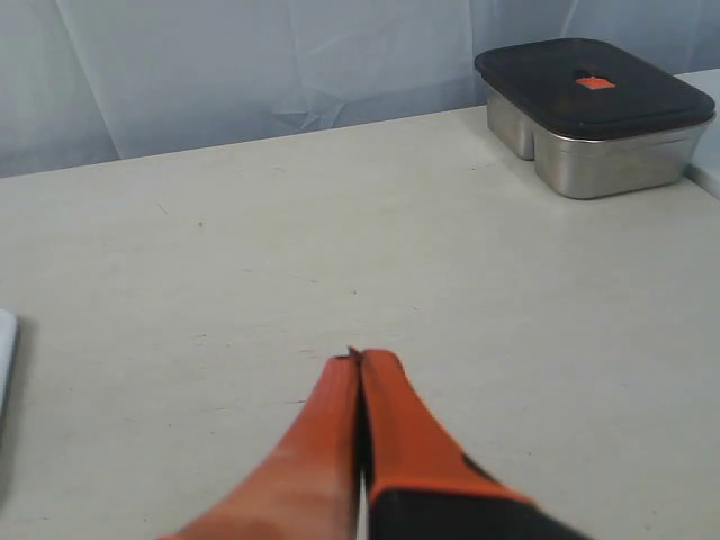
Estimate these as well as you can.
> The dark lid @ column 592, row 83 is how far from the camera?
51 centimetres
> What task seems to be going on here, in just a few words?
Unclear; gripper over a mostly empty table
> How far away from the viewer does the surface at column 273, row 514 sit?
6 centimetres
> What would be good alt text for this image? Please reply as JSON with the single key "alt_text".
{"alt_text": "Orange gripper fingers over a pale, mostly bare table, with a metal container with a black lid at the upper right"}
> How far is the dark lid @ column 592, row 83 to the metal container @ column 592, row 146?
10 centimetres
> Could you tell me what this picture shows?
A robot-style gripper with orange fingers points out over a mostly empty pale tabletop, with a dark-lidded metal container near the far right corner.
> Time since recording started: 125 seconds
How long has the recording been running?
The recording has been running for 125 seconds.
